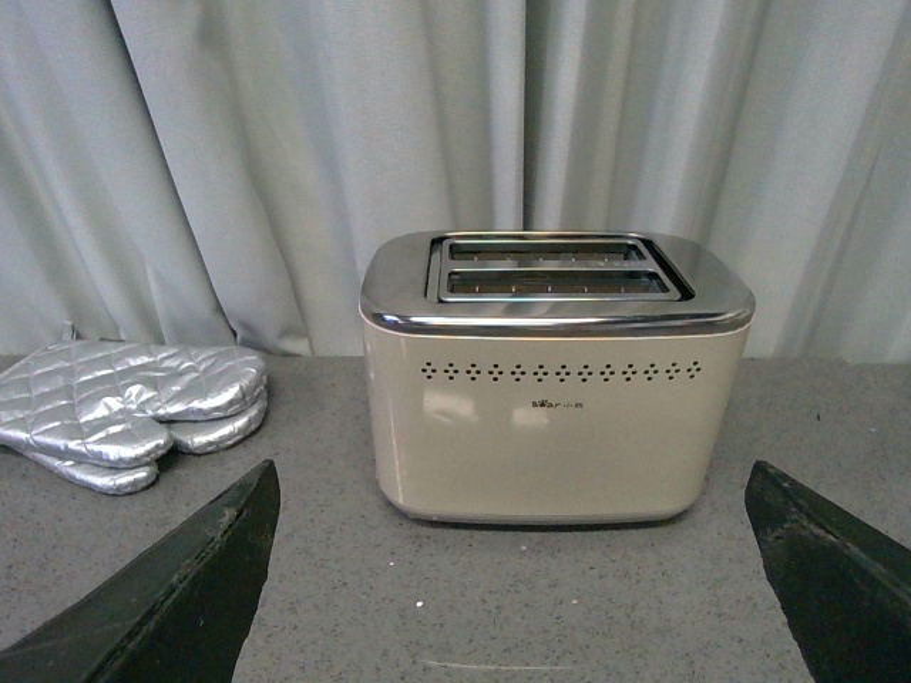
Taken left-right from the claw, the toaster is located 5 cm to the right.
Projected onto the approach axis, the distance from the fingertips to the toaster comes to 21 cm.
